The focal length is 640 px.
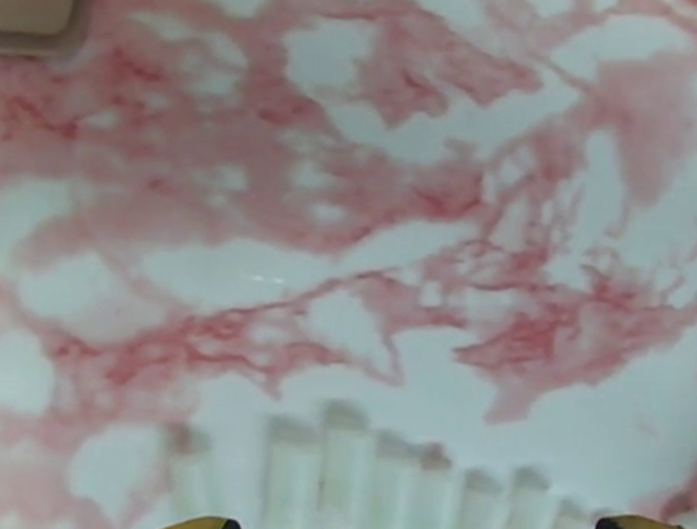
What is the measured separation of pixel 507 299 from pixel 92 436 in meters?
0.14

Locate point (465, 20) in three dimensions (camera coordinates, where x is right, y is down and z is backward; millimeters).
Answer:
(39, -84, -206)

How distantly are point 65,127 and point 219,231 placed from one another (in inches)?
2.34

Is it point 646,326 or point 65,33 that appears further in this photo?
point 646,326

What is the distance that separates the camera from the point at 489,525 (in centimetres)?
20.8

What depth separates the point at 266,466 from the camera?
19.2cm

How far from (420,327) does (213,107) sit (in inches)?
3.71

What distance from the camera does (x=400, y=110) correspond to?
0.20m

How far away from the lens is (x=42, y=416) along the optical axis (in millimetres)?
178

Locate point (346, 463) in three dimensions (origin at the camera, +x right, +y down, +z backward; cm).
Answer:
(-0.2, 6.3, -19.8)

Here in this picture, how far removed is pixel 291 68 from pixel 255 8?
0.02 m

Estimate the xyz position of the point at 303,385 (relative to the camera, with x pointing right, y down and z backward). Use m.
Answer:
(-0.014, 0.037, -0.195)

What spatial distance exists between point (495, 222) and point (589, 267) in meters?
0.04

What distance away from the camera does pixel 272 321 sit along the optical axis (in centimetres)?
19.3

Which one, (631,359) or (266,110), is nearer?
(266,110)

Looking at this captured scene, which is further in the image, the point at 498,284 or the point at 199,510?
the point at 498,284

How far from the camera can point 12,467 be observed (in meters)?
0.17

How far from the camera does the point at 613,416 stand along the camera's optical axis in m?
0.22

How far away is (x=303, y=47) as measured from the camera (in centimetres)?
19.5

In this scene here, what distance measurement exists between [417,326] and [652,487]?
122mm

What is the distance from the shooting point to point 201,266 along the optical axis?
189mm
